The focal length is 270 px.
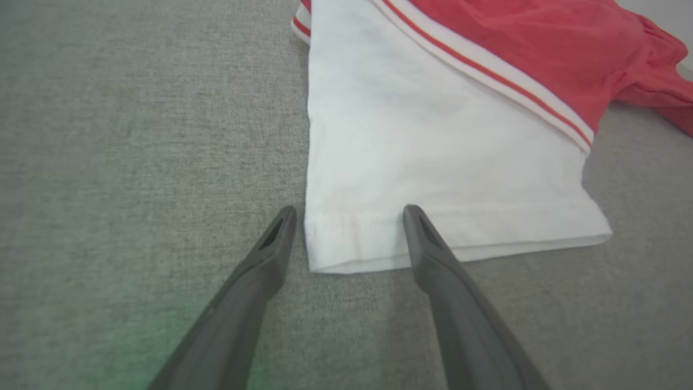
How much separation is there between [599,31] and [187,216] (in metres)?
0.23

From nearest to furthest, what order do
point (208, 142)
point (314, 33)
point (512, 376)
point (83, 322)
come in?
point (512, 376), point (83, 322), point (208, 142), point (314, 33)

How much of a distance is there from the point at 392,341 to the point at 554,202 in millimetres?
99

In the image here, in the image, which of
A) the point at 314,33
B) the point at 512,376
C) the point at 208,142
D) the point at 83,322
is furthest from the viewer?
the point at 314,33

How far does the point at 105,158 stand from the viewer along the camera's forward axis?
92 millimetres

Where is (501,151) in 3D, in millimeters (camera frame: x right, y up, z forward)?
(74, 26, 124)

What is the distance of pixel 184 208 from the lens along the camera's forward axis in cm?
9.0

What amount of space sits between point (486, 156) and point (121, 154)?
15.1 cm

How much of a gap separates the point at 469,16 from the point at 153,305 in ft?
0.59

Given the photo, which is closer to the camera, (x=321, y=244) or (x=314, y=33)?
(x=321, y=244)

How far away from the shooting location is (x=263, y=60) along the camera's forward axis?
124 millimetres

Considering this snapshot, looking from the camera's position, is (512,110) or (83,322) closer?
(83,322)

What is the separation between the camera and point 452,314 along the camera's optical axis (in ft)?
0.22

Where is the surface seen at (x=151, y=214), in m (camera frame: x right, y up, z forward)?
(-0.067, -0.003, 0.088)

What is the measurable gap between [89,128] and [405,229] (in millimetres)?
127

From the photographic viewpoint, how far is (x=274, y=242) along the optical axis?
0.08 meters

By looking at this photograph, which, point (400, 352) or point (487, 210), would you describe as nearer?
point (400, 352)

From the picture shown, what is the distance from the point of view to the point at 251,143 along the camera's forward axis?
0.344 ft

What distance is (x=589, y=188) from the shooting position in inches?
5.32

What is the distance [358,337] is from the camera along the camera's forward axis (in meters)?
0.09

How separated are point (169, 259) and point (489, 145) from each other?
0.457ft

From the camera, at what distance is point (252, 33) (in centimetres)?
13.1

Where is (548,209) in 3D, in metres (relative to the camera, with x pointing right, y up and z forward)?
(0.092, -0.002, 0.118)
